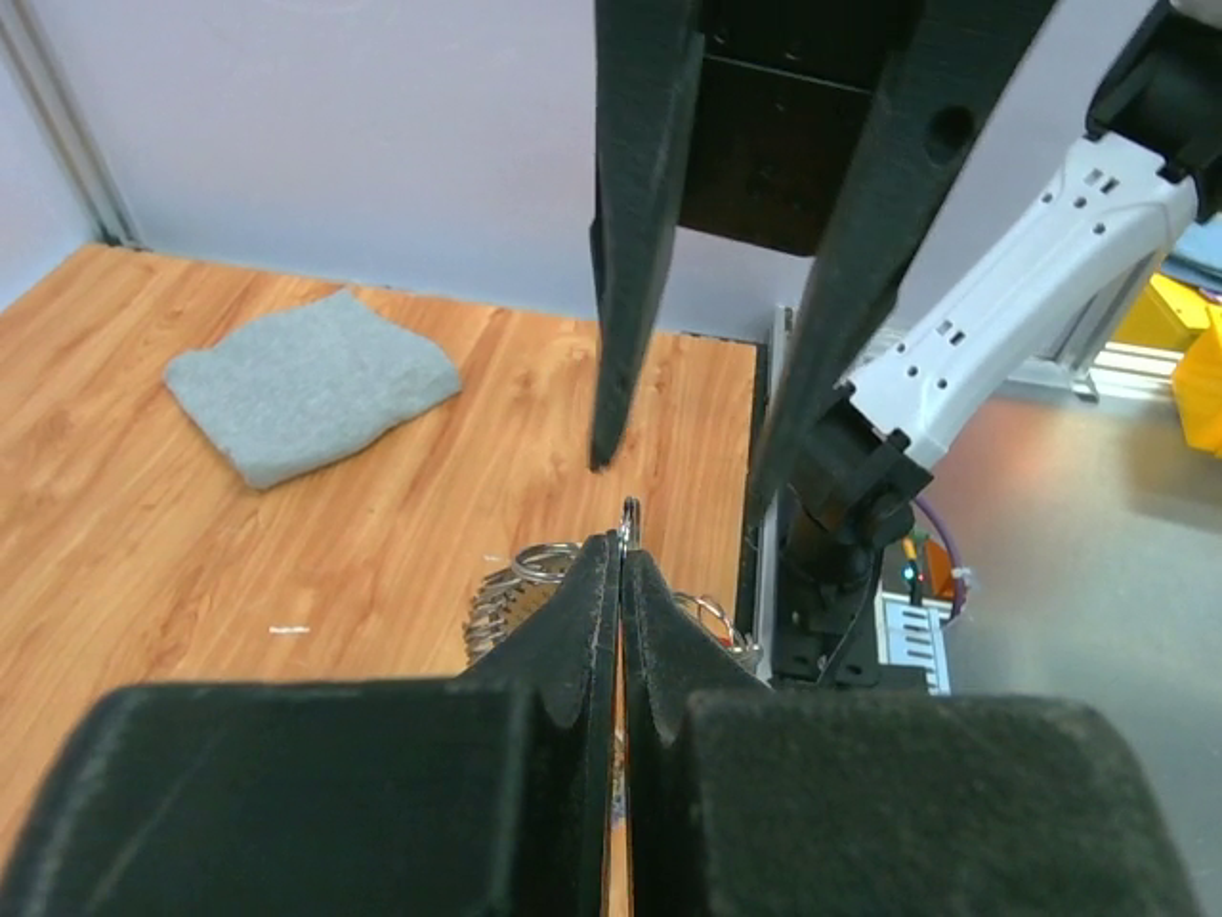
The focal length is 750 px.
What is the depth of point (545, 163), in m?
0.69
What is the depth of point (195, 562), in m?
0.52
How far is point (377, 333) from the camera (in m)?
0.67
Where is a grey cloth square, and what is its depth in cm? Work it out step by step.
Location: (312, 381)
Endpoints: (204, 433), (413, 334)
Size in pixels = √((413 - 204)² + (433 - 334)²) = 231 px
Physical size ≈ 18.8 cm
Distance from the camera = focal length × physical size / size in pixels = 750 × 18.8 / 231 = 61.0 cm
